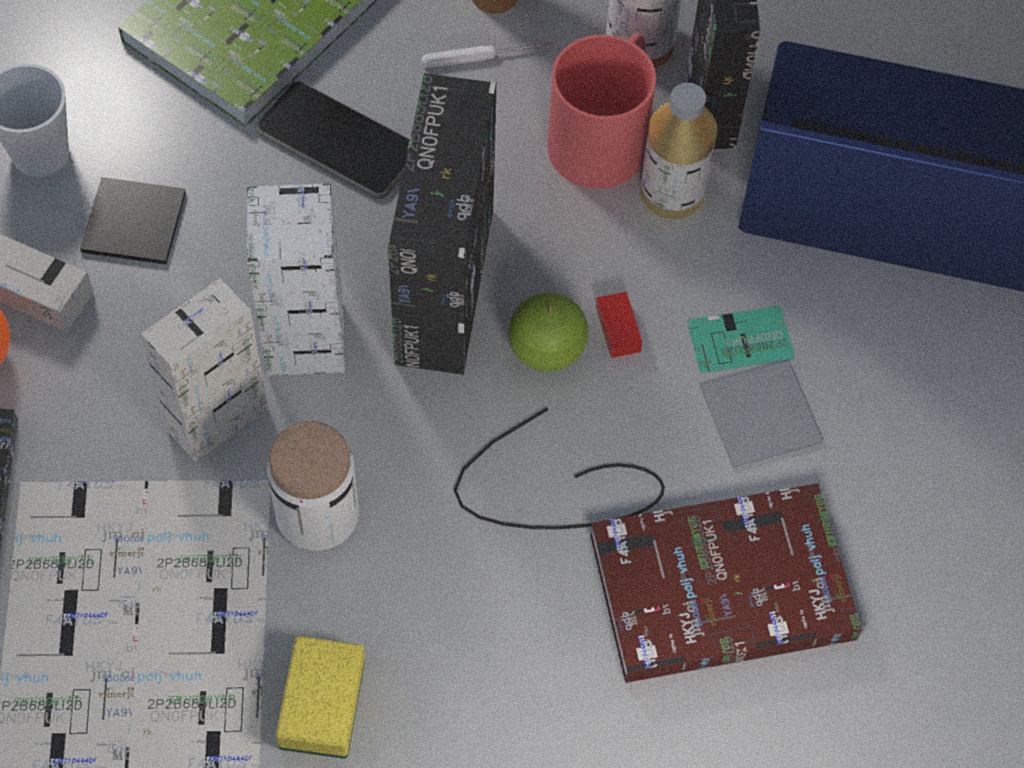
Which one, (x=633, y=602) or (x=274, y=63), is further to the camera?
(x=274, y=63)

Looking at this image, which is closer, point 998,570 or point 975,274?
point 998,570

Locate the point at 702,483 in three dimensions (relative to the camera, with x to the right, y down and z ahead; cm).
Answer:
(16.2, 8.5, 172.6)

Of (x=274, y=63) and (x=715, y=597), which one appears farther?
(x=274, y=63)

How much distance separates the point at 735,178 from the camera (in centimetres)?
187.4

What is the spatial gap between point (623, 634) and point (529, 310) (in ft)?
0.958

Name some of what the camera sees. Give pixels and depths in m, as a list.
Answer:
- card (740, 339): 1.793 m
- screwdriver (468, 55): 1.920 m

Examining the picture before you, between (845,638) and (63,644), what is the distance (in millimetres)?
635

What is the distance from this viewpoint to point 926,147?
188.0cm

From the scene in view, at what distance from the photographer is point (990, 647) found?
1662mm

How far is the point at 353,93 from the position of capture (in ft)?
6.267

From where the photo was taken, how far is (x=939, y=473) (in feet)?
5.694

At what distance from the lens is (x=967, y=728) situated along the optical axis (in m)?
1.628

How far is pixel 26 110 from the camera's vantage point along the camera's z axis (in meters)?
1.854

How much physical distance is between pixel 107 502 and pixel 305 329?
0.726 ft

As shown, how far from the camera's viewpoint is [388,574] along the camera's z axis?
1.680m

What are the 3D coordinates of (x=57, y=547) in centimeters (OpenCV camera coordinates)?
(-37.7, 13.6, 168.5)

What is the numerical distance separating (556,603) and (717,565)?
13.6cm
